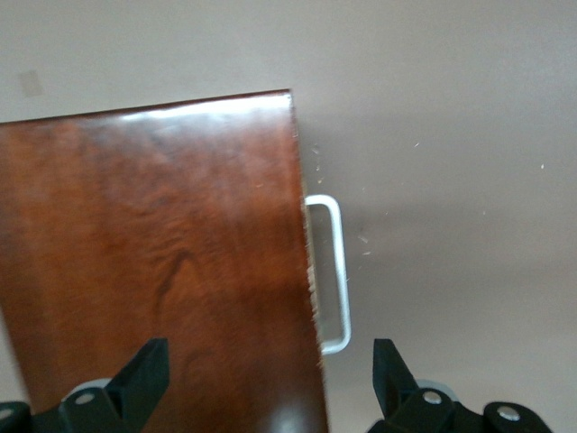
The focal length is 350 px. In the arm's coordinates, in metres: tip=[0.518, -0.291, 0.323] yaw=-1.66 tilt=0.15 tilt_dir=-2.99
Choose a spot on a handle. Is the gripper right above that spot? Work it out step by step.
Handle: at (334, 346)
Going straight down, the gripper lands at: (273, 263)
Gap right in the picture: about 0.083 m
Gap up in the picture: about -0.211 m
Picture right, in the arm's axes = (cos(yaw), sin(yaw)) = (cos(-1.66), sin(-1.66)) = (-0.089, -0.996)
Picture up, in the arm's axes = (-sin(yaw), cos(yaw)) = (0.996, -0.089)
Move = gap right * picture right + gap up * picture up = 0.083 * (-0.089, -0.996) + (-0.211) * (0.996, -0.089) = (-0.218, -0.064) m
Goal = tip + move = (0.518, -0.291) + (-0.218, -0.064) = (0.300, -0.355) m
Length of the move = sqrt((-0.218)^2 + (-0.064)^2) = 0.227 m
Lined up (within 0.02 m)? 0.227 >= 0.02, so no
